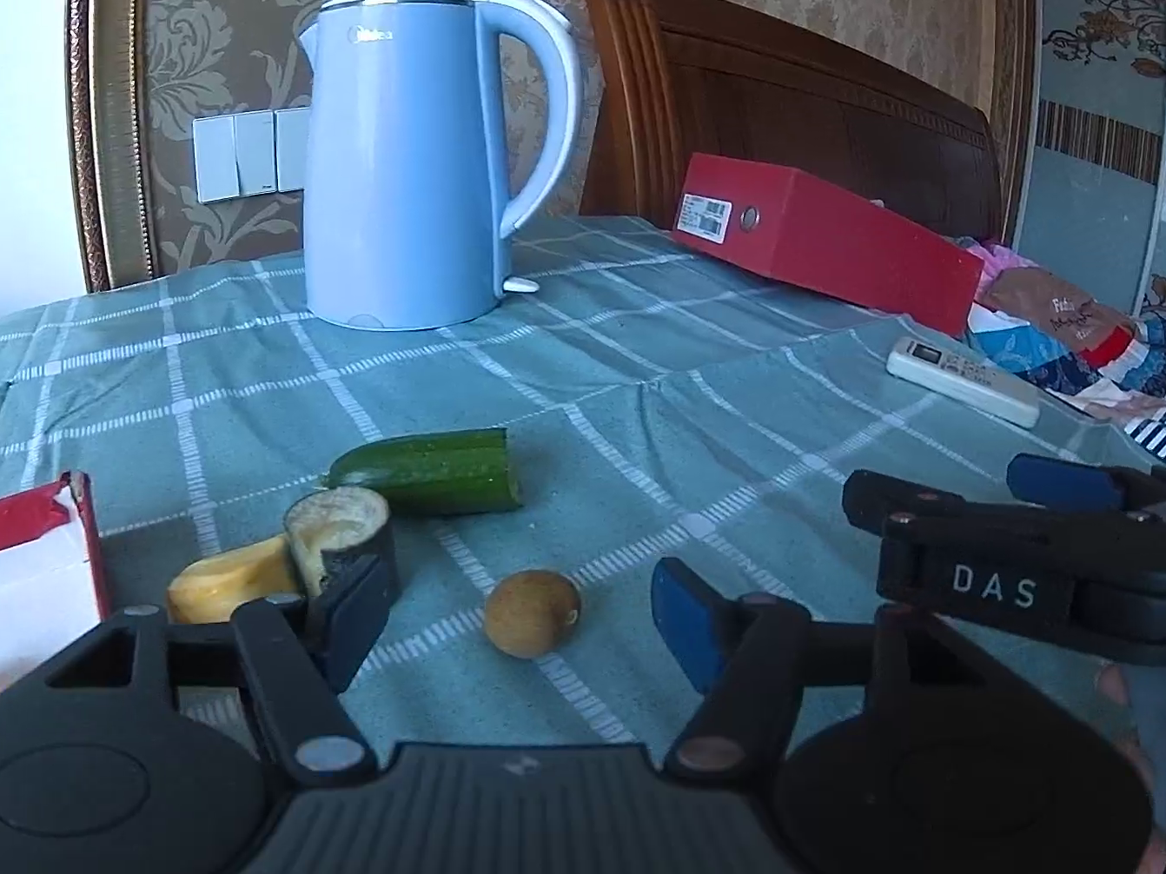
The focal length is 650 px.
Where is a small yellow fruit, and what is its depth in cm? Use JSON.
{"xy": [533, 605], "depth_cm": 18.8}
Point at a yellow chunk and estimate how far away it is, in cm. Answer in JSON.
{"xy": [205, 594], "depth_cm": 17.8}
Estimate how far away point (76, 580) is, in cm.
19.6
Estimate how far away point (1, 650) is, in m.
0.161
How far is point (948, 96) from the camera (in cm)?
140.0
